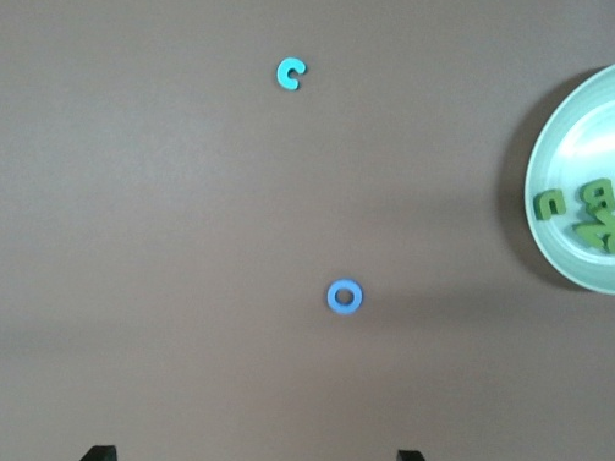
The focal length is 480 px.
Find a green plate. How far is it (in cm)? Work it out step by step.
Location: (599, 179)
Endpoints: (599, 72), (599, 291)
Apparent span = 291 - 72 = 219 px
True span ≈ 18.4 cm
Distance = focal length * true span / apparent span = 480 * 18.4 / 219 = 40.3 cm
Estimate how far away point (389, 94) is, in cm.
41.2
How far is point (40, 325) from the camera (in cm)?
47.4
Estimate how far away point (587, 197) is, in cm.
41.5
